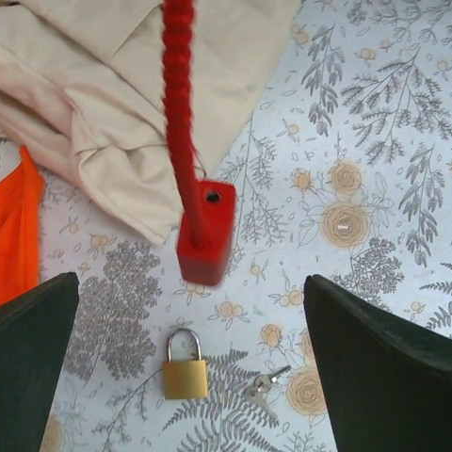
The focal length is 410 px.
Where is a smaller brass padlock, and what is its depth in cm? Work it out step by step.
Pixel: (185, 372)
Edges: (182, 327), (186, 398)
Size in pixels = √((186 − 182)² + (398 − 327)²) = 71 px
Real size ≈ 5.8 cm
Distance from the camera = focal length × real size ÷ size in pixels = 410 × 5.8 ÷ 71 = 33.5 cm
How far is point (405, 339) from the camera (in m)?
0.087
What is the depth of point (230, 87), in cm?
33.4
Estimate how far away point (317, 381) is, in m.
0.343
